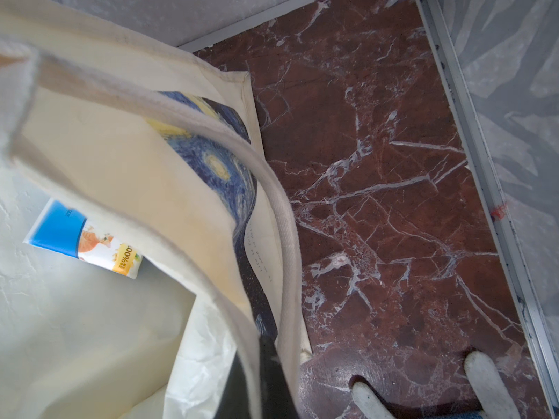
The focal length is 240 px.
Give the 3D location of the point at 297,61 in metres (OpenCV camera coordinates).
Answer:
(0.024, -0.195, 0.339)

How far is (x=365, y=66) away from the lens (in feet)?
1.093

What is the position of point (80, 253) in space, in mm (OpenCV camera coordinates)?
(-188, 39, 202)

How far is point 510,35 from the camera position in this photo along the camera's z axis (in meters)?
0.297

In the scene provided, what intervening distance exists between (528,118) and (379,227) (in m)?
0.196

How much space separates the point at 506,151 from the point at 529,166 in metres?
0.032

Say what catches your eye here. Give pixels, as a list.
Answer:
- handle (180, 119)

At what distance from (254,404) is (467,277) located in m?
0.339

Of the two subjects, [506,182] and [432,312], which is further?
[506,182]

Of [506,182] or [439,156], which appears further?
[506,182]

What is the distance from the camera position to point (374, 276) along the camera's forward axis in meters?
0.316

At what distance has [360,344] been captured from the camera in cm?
31.2

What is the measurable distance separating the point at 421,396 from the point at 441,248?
0.554ft

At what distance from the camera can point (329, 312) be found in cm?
31.6

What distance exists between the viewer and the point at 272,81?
1.116 ft

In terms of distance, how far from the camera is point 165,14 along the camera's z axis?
32.7 centimetres

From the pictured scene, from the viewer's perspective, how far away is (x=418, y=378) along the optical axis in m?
0.306
